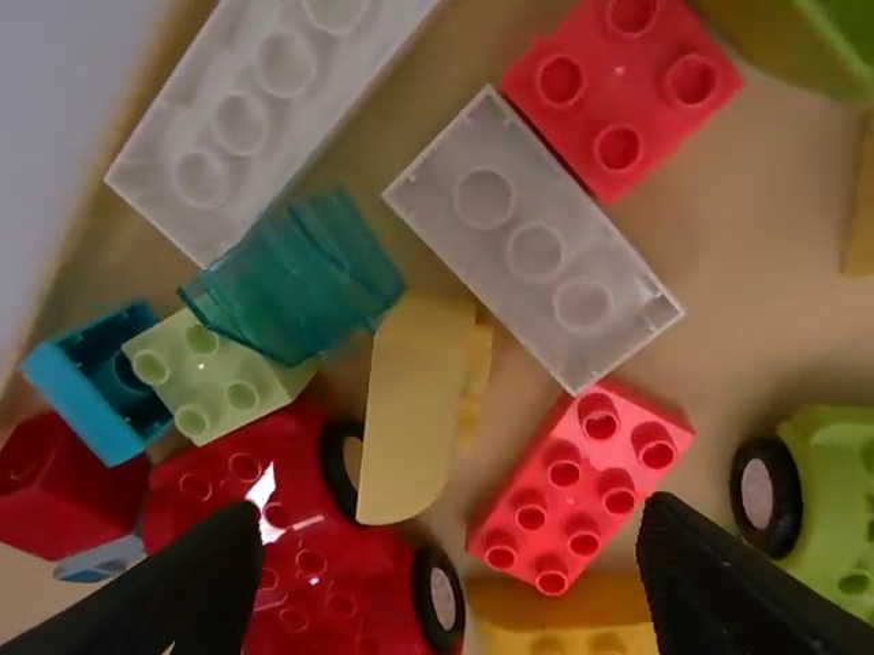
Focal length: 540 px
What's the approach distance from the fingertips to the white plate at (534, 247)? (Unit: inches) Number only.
1.7
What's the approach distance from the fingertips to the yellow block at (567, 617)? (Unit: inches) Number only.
1.2
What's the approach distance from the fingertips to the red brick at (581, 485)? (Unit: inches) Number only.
1.5
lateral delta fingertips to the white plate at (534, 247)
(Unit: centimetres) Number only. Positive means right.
+1.8
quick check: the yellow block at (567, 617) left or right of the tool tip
right
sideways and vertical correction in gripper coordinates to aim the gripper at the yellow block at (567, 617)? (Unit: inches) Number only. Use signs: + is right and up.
[+1.3, -2.6]
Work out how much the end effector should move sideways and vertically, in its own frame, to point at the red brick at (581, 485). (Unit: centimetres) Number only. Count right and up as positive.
[+3.4, -2.5]
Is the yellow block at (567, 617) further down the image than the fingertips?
yes
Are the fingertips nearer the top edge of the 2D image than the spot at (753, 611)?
yes
